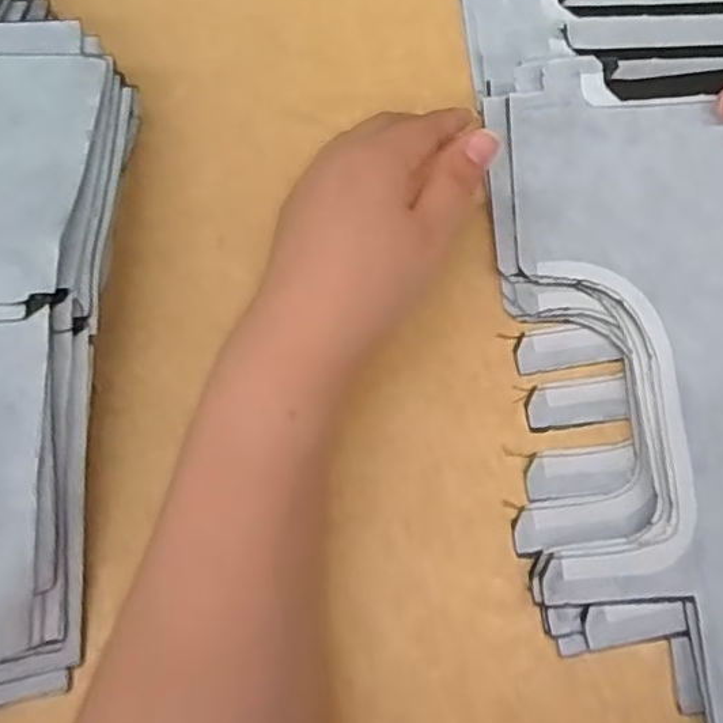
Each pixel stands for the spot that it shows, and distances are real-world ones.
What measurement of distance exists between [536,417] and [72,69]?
10.40 inches

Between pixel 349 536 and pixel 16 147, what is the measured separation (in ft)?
0.71

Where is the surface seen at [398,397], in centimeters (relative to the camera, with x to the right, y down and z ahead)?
(1.9, 1.2, 35.2)

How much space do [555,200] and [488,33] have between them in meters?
0.11

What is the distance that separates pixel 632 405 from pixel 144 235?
0.779 ft

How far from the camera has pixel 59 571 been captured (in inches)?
12.77

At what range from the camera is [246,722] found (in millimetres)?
279

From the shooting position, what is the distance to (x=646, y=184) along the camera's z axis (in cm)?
34.4

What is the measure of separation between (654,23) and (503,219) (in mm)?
156

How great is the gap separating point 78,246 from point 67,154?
45 millimetres

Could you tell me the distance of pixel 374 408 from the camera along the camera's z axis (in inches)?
13.78

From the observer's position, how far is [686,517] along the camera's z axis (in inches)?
12.42

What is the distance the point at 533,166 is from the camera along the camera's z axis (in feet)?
1.18

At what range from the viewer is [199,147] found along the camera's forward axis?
386 millimetres

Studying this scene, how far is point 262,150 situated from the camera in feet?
1.25

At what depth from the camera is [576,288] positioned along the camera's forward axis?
0.35 metres

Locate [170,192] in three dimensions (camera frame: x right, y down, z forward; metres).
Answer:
(-0.090, -0.085, 0.381)

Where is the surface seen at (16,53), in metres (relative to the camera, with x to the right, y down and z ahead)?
(-0.158, -0.146, 0.362)
